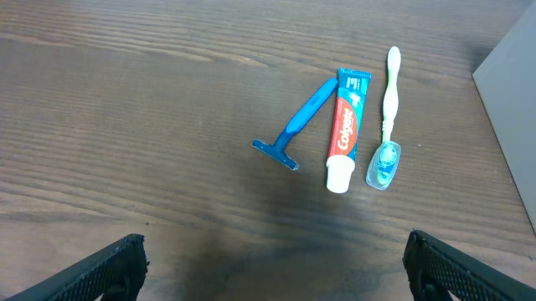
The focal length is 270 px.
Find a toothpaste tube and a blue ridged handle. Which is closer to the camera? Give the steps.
Toothpaste tube: pixel (354, 79), depth ≈ 27.1 cm
Blue ridged handle: pixel (304, 115), depth ≈ 23.8 cm
Comparison: 23.8 < 27.1
Answer: blue ridged handle
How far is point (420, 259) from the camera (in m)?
0.086
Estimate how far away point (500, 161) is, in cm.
23.7
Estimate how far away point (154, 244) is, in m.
0.189
